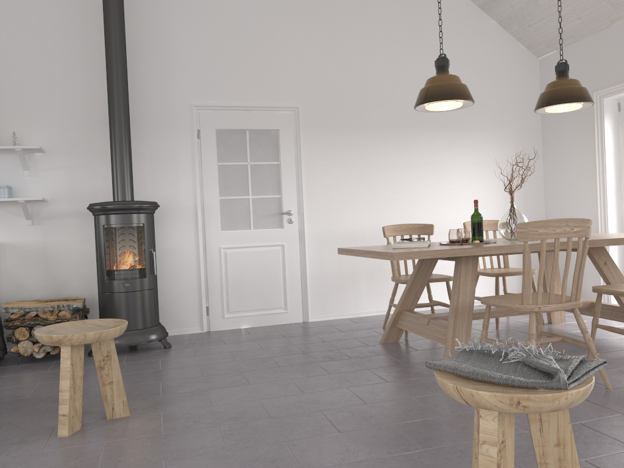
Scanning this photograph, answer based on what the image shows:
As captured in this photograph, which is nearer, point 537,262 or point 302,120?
point 302,120

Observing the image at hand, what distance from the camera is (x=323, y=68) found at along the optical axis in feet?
17.2

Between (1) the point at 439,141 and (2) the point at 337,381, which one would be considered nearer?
(2) the point at 337,381

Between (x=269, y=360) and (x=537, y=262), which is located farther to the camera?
(x=537, y=262)

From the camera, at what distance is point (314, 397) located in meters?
2.91

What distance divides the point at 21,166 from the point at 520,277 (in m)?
4.99

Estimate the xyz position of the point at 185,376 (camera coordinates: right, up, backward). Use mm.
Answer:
(-809, -910, -3456)

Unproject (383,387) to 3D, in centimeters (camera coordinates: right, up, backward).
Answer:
(40, -86, -302)

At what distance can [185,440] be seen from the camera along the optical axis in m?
2.40

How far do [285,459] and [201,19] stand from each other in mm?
4080

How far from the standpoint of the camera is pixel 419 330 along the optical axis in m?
3.74

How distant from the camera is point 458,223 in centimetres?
565

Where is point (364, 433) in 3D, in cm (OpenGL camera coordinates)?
(23, -88, -238)

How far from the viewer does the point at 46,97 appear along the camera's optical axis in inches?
180

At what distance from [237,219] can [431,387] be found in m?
2.65

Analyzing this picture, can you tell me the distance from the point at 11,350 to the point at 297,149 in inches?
115

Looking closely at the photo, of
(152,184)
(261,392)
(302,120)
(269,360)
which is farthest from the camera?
(302,120)

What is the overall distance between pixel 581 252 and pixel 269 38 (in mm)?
3494

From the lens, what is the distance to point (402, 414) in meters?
2.59

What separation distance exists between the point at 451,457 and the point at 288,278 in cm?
318

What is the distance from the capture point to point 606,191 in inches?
204

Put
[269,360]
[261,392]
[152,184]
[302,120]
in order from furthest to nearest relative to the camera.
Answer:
[302,120] > [152,184] > [269,360] > [261,392]

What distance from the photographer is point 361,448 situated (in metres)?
2.22
